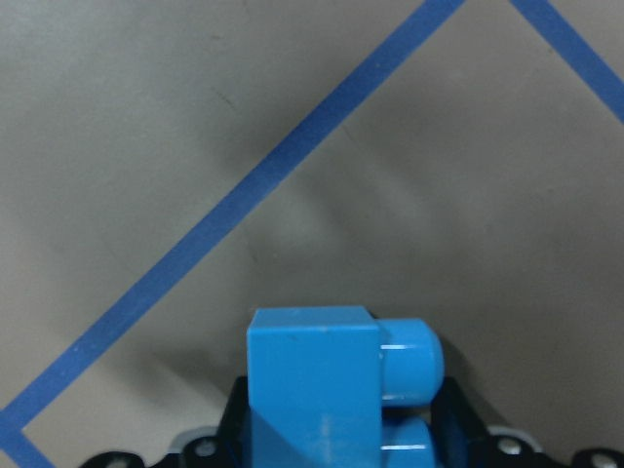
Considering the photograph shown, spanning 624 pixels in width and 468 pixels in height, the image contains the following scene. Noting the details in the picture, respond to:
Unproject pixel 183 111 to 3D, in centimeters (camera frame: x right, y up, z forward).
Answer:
(-4.6, 4.4, 15.9)

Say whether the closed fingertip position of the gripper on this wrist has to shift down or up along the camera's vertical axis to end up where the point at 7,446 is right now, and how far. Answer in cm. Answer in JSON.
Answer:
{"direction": "down", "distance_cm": 1.9}

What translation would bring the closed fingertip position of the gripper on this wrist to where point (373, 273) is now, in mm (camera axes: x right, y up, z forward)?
(9, 44, 1)

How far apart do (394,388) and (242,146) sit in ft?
0.31

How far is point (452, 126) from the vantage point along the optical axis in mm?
159

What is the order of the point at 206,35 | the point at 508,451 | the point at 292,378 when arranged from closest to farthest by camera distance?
the point at 508,451 < the point at 292,378 < the point at 206,35

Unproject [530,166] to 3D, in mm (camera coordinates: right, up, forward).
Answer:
(76, 25, 159)

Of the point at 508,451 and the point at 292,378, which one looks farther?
the point at 292,378

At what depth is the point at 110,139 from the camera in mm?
160

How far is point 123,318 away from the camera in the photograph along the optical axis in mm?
161

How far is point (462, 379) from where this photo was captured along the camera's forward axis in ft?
0.53

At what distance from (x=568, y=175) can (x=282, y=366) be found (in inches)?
4.68

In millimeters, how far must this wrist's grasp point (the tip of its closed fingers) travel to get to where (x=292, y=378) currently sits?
40

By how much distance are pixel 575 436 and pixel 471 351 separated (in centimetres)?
4.9

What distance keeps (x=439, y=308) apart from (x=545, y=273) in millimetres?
40

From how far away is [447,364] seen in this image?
162 millimetres

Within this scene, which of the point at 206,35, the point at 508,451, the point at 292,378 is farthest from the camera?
the point at 206,35

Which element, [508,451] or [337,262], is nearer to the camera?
[508,451]

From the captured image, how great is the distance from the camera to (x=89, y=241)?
0.528 feet

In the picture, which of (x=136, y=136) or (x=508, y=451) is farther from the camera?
(x=136, y=136)

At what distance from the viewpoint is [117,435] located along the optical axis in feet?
0.53

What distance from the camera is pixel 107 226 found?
16.1 cm

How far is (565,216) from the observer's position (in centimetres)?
16.0

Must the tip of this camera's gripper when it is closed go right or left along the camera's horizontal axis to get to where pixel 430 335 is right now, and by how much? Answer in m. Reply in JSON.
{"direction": "right", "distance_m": 0.023}

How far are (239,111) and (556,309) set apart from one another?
0.434 ft

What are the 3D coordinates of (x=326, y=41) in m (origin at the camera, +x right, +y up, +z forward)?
(0.004, 0.068, 0.158)

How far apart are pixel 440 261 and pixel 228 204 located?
7.8 centimetres
